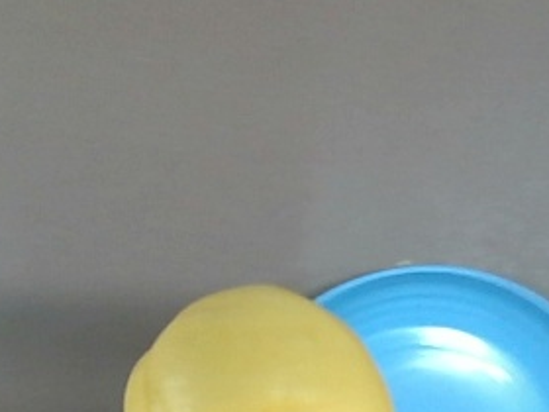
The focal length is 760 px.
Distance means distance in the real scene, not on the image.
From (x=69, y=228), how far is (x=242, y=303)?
0.947ft

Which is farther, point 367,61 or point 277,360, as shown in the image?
point 367,61

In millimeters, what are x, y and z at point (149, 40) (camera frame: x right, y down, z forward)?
(-64, -85, 408)

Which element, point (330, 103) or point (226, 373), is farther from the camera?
point (330, 103)

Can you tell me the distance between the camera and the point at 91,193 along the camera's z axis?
403 millimetres

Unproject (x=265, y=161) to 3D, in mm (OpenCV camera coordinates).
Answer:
(-4, -22, 394)

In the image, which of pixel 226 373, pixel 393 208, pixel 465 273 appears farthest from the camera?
pixel 393 208

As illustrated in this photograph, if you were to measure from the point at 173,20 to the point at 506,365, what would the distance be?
24.5 centimetres

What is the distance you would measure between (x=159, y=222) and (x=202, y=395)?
0.284m

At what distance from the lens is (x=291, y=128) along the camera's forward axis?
395 millimetres

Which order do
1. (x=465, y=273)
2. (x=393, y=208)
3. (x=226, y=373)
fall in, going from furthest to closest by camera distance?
1. (x=393, y=208)
2. (x=465, y=273)
3. (x=226, y=373)

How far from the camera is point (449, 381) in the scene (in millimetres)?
365

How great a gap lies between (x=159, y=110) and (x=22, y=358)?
0.484 feet

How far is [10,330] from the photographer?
40.0 cm

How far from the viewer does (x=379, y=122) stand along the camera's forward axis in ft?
1.278

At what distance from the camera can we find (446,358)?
366 mm

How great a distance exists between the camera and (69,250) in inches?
15.80

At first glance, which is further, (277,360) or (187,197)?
(187,197)

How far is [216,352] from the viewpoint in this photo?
0.123 metres

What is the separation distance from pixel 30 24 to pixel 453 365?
282mm

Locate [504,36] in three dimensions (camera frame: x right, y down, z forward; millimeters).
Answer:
(117, -85, 387)

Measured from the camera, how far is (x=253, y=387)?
0.387 feet

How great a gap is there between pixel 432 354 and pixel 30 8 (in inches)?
10.84
